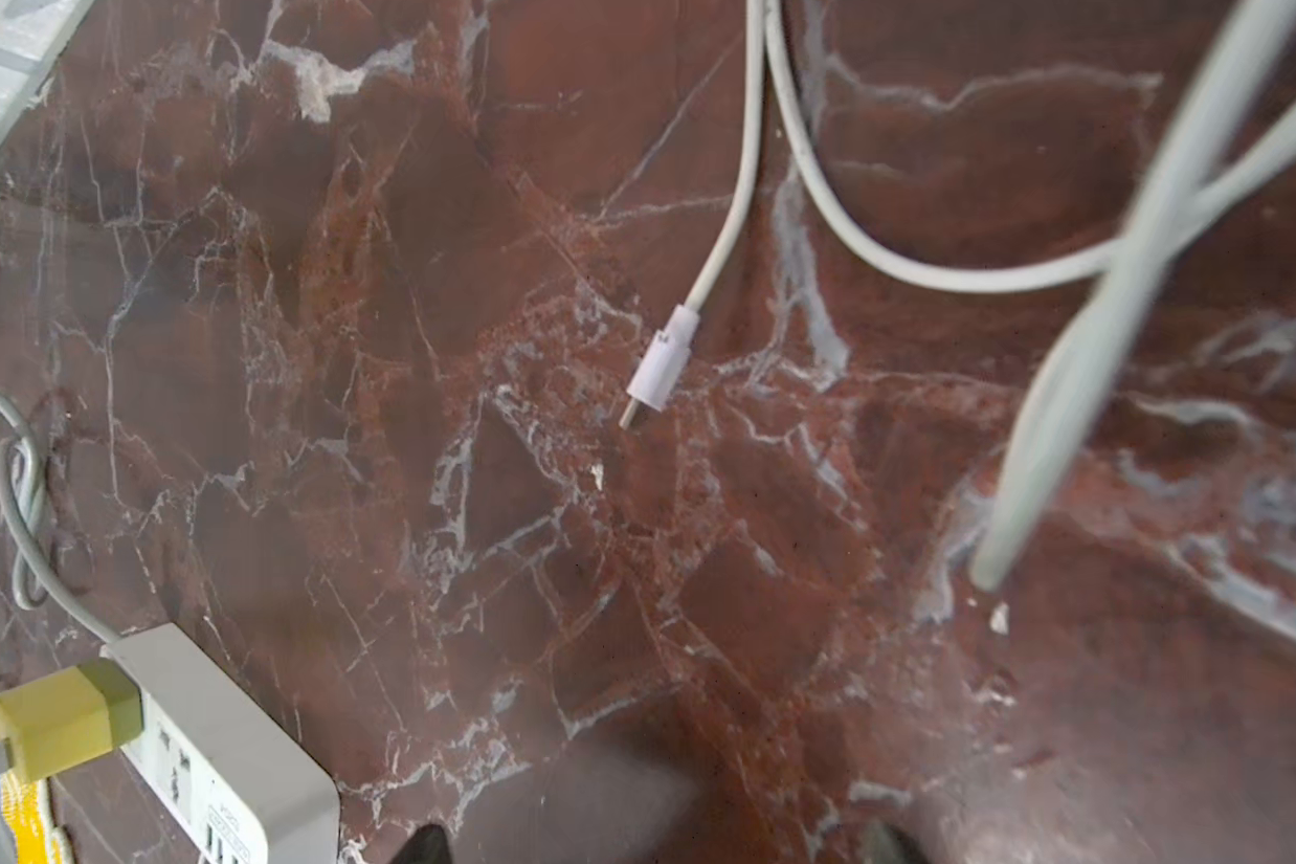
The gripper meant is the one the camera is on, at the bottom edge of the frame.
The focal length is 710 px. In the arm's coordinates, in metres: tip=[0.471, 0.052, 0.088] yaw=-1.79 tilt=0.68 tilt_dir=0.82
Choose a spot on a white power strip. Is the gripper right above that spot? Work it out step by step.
White power strip: at (227, 774)
Where the gripper would land: (856, 652)
Offset right in the picture ~ -0.249 m
Offset up in the picture ~ -0.102 m
Picture right, in the arm's axes = (cos(yaw), sin(yaw)) = (cos(-1.79), sin(-1.79)) = (-0.217, -0.976)
Picture up, in the arm's axes = (-sin(yaw), cos(yaw)) = (0.976, -0.217)
Move = offset right * picture right + offset up * picture up = -0.249 * (-0.217, -0.976) + (-0.102) * (0.976, -0.217) = (-0.046, 0.265) m
Goal = tip + move = (0.471, 0.052) + (-0.046, 0.265) = (0.425, 0.317) m
Length of the move = sqrt((-0.046)**2 + 0.265**2) = 0.269 m
Lined up (within 0.02 m)? 0.269 >= 0.02, so no
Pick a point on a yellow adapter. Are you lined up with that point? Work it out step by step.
Yellow adapter: at (60, 722)
Where the gripper would land: (856, 652)
Offset right in the picture ~ -0.323 m
Offset up in the picture ~ -0.088 m
Picture right, in the arm's axes = (cos(yaw), sin(yaw)) = (cos(-1.79), sin(-1.79)) = (-0.217, -0.976)
Picture up, in the arm's axes = (-sin(yaw), cos(yaw)) = (0.976, -0.217)
Move = offset right * picture right + offset up * picture up = -0.323 * (-0.217, -0.976) + (-0.088) * (0.976, -0.217) = (-0.016, 0.334) m
Goal = tip + move = (0.471, 0.052) + (-0.016, 0.334) = (0.455, 0.386) m
Length of the move = sqrt((-0.016)**2 + 0.334**2) = 0.334 m
Lined up (within 0.02 m)? 0.334 >= 0.02, so no
